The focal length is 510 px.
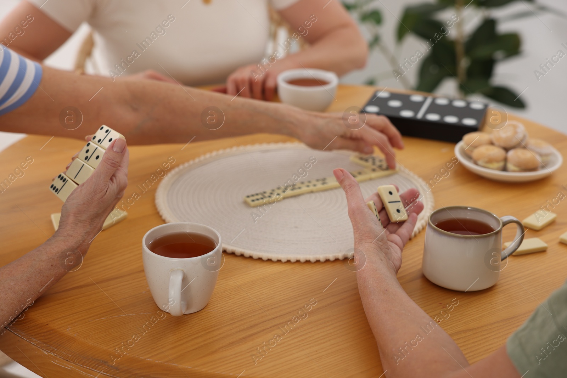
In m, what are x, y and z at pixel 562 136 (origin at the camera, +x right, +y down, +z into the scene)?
(0.71, -0.13, 1.31)

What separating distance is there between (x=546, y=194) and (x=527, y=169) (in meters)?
0.07

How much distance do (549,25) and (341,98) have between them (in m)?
1.90

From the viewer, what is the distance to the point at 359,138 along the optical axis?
1176mm

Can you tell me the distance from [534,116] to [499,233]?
2.73 metres

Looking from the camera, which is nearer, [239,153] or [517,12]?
[239,153]

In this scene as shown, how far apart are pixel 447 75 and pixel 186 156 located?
1927 mm

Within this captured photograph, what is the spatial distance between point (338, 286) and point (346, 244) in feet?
0.35

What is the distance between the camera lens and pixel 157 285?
70 centimetres

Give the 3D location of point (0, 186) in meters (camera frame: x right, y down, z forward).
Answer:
(-0.59, -0.01, 1.07)

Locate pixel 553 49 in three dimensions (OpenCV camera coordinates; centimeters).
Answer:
(149, -77, 284)

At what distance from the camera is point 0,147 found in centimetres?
255

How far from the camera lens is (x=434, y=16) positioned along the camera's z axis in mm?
2729

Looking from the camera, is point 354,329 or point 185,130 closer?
point 354,329

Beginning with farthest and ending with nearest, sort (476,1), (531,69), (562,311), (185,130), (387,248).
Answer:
1. (531,69)
2. (476,1)
3. (185,130)
4. (387,248)
5. (562,311)

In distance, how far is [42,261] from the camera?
2.45 feet

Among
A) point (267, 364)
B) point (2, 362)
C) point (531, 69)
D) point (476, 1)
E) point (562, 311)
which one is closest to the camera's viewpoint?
point (562, 311)

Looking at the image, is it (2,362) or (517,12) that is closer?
(2,362)

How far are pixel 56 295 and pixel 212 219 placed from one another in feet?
0.96

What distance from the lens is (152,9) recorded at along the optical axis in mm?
1571

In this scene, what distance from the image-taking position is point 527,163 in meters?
1.08

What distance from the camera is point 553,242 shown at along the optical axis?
0.88 metres

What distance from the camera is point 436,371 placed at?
59 centimetres
